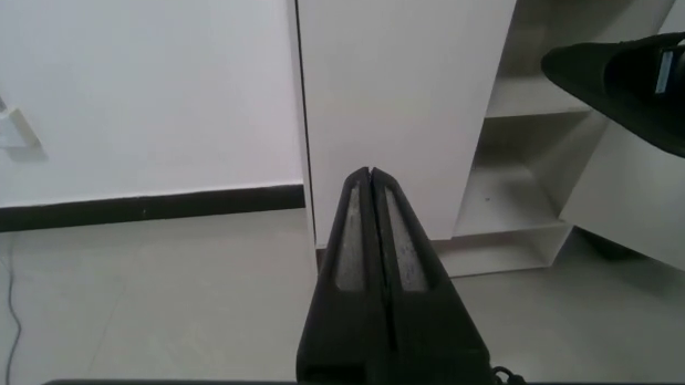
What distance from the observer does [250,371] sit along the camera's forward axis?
674 mm

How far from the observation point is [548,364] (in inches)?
28.22

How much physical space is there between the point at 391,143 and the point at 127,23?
556mm

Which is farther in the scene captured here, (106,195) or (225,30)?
(106,195)

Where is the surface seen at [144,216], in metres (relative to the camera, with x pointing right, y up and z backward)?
(-0.513, -0.062, -0.916)

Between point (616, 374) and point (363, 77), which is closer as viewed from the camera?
point (363, 77)

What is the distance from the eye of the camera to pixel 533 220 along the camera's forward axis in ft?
2.56

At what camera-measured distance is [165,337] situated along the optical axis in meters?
0.71

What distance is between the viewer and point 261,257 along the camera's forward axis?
2.830 ft

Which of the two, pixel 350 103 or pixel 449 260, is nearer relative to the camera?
pixel 350 103

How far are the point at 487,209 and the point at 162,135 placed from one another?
756 mm

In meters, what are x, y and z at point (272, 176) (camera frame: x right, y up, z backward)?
(-0.181, 0.041, -0.922)

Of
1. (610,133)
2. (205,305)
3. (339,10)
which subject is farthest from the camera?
(205,305)

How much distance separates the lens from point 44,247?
2.815 feet

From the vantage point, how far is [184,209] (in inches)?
36.40

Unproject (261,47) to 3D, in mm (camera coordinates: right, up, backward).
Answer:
(-167, 298, -734)

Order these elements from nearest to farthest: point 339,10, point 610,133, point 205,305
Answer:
1. point 339,10
2. point 610,133
3. point 205,305

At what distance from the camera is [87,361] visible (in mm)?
675

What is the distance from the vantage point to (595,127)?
0.66 m

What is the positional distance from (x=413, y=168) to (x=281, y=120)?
364 mm

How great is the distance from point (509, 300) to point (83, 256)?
1.01m

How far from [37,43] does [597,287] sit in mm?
1312

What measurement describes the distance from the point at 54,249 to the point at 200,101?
0.52 m
